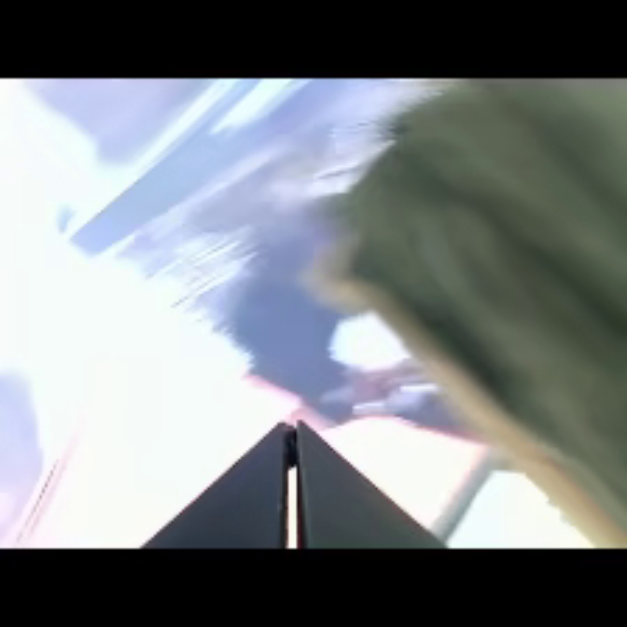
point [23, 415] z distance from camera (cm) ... 69.0
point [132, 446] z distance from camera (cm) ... 65.4
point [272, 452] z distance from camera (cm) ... 14.5
